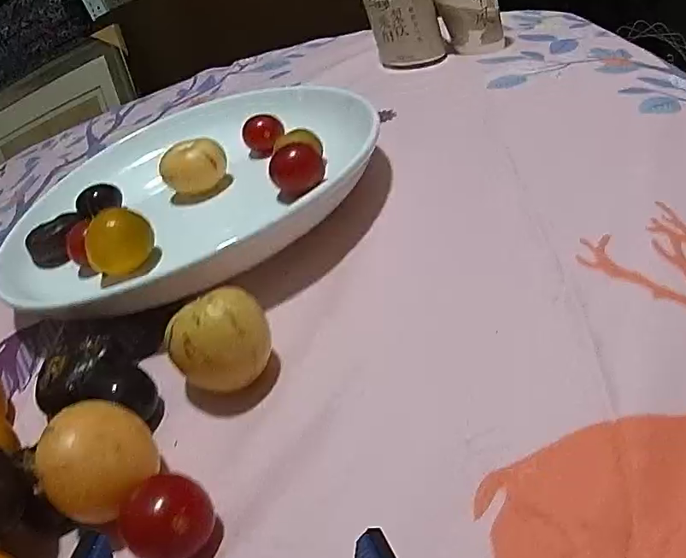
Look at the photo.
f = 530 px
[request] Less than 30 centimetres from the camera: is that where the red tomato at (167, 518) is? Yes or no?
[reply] Yes
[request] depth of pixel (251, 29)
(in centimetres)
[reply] 126.6 centimetres
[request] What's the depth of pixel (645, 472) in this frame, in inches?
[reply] 5.2 inches
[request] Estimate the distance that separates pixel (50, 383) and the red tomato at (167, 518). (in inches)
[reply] 4.2 inches
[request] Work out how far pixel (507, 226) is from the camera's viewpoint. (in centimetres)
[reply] 24.2 centimetres
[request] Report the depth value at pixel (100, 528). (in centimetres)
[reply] 15.7 centimetres
